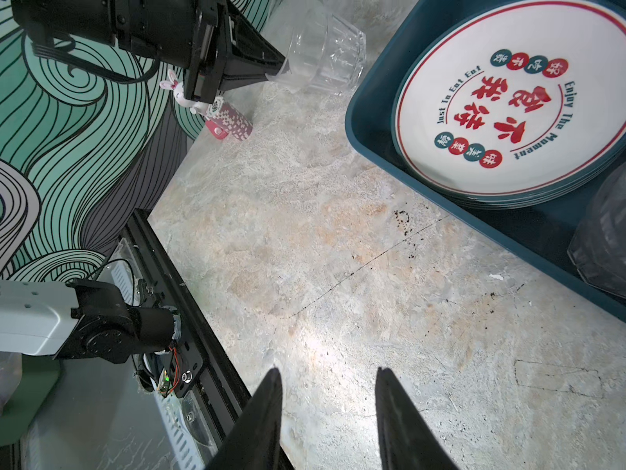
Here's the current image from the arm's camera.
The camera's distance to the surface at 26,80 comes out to 435 mm.
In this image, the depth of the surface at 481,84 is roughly 260 mm.
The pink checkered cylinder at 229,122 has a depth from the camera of 449 mm.
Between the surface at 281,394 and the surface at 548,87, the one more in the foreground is the surface at 281,394.
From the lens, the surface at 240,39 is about 273 mm away.
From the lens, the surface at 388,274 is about 294 mm away.
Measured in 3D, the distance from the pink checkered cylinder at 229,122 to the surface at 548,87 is 420 mm.
